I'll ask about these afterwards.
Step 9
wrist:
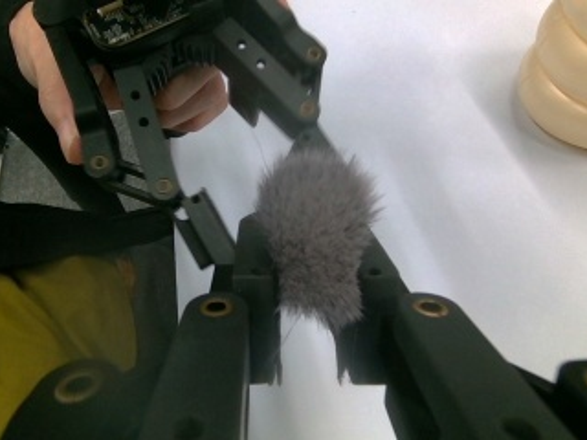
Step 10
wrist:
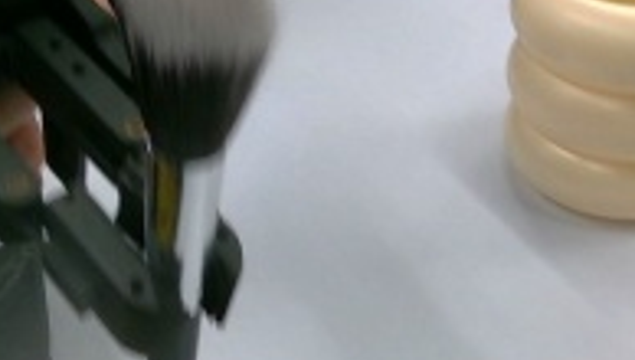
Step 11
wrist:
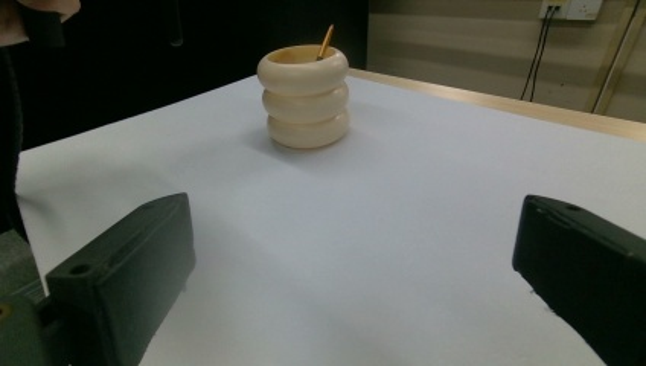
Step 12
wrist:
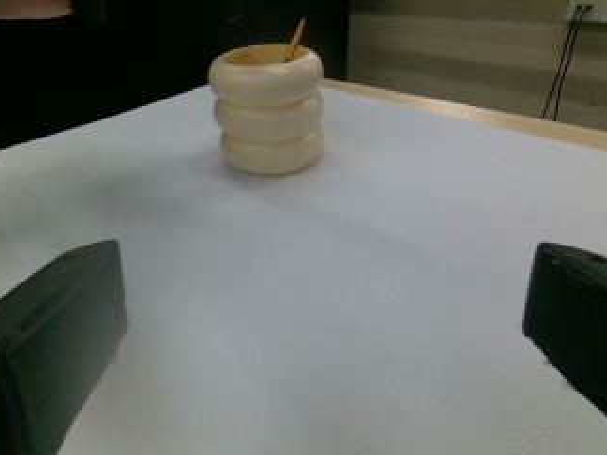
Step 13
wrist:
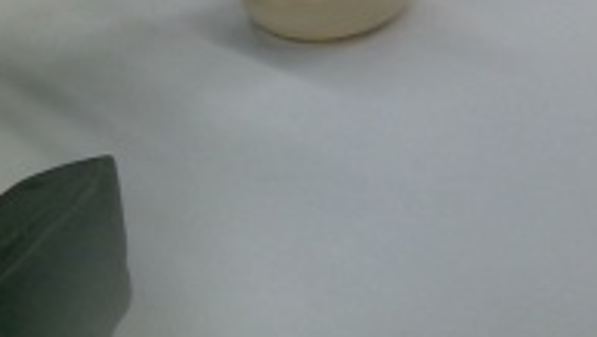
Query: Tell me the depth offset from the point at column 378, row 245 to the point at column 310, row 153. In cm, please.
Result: The range offset of the point at column 310, row 153 beyond the point at column 378, row 245 is 5.3 cm.
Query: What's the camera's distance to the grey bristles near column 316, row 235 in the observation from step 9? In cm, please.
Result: The grey bristles near column 316, row 235 in the observation from step 9 appears at a camera distance of 8.0 cm.
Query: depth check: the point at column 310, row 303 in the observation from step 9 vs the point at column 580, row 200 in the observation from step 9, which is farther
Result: Looking at the point at column 310, row 303 in the observation from step 9 and the point at column 580, row 200 in the observation from step 9, the one further back is the point at column 580, row 200 in the observation from step 9.
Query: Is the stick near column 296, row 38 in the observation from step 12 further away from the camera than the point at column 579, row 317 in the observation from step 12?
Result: Yes
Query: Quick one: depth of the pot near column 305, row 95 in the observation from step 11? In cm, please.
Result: The range from the camera to the pot near column 305, row 95 in the observation from step 11 is 34.9 cm.
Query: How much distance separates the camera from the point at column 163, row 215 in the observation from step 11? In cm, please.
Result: Seen from the camera, the point at column 163, row 215 in the observation from step 11 lies at a depth of 7.3 cm.
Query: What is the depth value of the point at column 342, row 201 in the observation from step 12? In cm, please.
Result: The point at column 342, row 201 in the observation from step 12 appears at a camera distance of 34.0 cm.
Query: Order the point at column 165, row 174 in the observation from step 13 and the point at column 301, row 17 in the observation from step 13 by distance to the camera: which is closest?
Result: Of the point at column 165, row 174 in the observation from step 13 and the point at column 301, row 17 in the observation from step 13, the camera is closer to the point at column 165, row 174 in the observation from step 13.
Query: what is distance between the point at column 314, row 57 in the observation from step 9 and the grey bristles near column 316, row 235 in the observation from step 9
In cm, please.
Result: The vector from the point at column 314, row 57 in the observation from step 9 to the grey bristles near column 316, row 235 in the observation from step 9 has a length of 9.6 cm.
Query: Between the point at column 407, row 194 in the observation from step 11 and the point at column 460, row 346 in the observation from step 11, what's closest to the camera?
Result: The nearer to the camera, of the point at column 407, row 194 in the observation from step 11 and the point at column 460, row 346 in the observation from step 11, is the point at column 460, row 346 in the observation from step 11.
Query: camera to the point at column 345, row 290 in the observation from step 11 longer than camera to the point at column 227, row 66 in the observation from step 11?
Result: No
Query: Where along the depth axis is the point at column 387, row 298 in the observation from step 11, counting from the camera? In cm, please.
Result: The point at column 387, row 298 in the observation from step 11 lies at roughly 21.8 cm from the camera.
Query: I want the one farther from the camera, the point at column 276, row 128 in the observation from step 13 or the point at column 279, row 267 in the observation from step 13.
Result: As for the point at column 276, row 128 in the observation from step 13 and the point at column 279, row 267 in the observation from step 13, the farther away is the point at column 276, row 128 in the observation from step 13.
